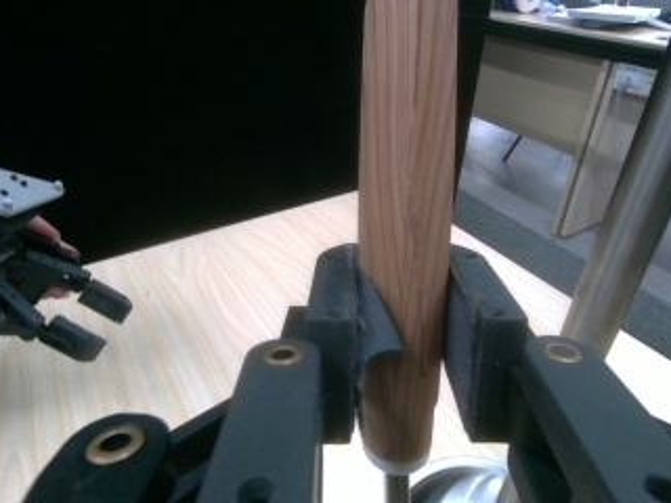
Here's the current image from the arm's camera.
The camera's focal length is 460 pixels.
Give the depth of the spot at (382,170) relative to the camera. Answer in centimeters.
8.5 centimeters
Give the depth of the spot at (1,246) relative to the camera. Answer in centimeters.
32.8 centimeters
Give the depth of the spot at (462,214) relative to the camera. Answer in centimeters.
219.7 centimeters
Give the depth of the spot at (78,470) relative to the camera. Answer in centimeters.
5.3 centimeters
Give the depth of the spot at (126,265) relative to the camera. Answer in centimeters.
55.0 centimeters
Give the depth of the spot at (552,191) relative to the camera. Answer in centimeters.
238.4 centimeters
